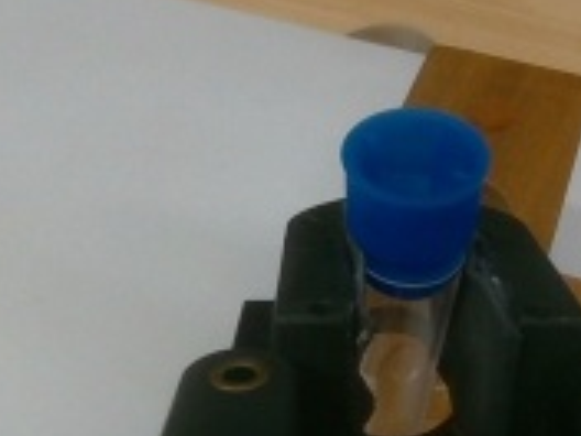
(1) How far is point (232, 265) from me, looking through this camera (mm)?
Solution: 226 millimetres
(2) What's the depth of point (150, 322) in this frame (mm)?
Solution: 217 millimetres
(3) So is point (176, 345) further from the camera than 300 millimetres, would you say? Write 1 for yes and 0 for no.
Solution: 0
